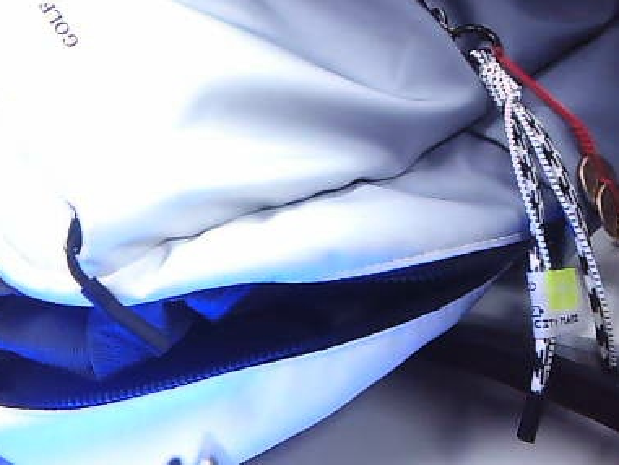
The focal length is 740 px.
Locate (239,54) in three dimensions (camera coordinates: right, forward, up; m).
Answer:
(-0.030, 0.318, 0.078)

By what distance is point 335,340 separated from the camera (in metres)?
0.306

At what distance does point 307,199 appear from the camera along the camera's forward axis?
0.313m

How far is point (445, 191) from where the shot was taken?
0.318m

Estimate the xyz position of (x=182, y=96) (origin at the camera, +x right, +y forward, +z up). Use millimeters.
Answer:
(-54, 308, 58)

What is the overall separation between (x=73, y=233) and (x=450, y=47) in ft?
0.583

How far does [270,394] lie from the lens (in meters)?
0.312

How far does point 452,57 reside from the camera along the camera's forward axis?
32.1cm

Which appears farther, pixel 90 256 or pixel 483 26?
pixel 483 26

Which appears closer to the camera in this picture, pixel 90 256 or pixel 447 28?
pixel 90 256

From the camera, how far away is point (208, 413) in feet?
1.049

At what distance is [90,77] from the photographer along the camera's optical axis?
0.314 metres

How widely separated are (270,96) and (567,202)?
127mm

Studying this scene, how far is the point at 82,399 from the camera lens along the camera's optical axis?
1.079ft

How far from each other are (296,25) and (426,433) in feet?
0.668

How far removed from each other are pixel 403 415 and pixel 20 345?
18.4 centimetres

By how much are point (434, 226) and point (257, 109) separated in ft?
0.291

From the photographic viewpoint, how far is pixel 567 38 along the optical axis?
1.111ft

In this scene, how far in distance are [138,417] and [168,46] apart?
16.4cm

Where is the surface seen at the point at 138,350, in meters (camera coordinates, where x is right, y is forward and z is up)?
(-0.072, 0.314, -0.050)
